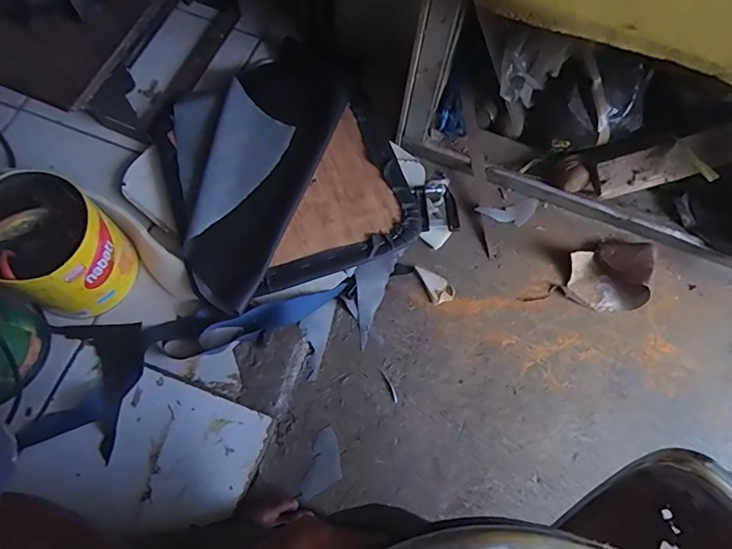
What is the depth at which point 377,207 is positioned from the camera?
713 mm

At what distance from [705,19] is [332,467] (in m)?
0.640

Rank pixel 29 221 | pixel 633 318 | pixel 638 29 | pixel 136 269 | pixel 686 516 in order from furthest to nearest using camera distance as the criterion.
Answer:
pixel 633 318
pixel 136 269
pixel 29 221
pixel 638 29
pixel 686 516

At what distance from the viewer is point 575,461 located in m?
0.667

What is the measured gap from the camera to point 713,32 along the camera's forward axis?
43.4 cm

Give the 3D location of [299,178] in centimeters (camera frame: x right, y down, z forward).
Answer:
(-10.0, -14.4, 72.6)

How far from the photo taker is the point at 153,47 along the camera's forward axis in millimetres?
772

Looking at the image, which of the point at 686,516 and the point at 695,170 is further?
the point at 695,170

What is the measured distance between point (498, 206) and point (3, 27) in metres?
0.686

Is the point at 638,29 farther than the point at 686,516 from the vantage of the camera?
Yes

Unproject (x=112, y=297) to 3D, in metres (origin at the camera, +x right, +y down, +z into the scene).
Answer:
(-0.345, 0.031, 0.655)

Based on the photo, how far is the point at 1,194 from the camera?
561mm

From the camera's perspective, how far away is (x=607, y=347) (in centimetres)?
73.2

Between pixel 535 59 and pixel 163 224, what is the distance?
596mm

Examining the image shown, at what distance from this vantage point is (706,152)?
0.738m

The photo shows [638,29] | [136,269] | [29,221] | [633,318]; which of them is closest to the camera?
[638,29]

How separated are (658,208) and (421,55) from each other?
1.549 feet

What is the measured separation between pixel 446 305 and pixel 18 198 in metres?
0.582

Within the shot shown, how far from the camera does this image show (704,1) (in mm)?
416

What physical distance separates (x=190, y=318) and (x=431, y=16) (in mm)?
501

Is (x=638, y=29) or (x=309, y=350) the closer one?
(x=638, y=29)

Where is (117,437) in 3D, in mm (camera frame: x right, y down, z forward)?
(-324, 212, 625)

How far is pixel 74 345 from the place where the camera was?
646 mm
